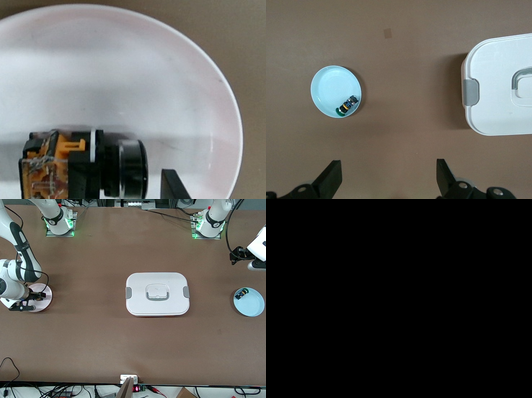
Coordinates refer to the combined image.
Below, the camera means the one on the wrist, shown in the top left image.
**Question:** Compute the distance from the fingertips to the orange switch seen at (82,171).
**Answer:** Approx. 2.4 cm.

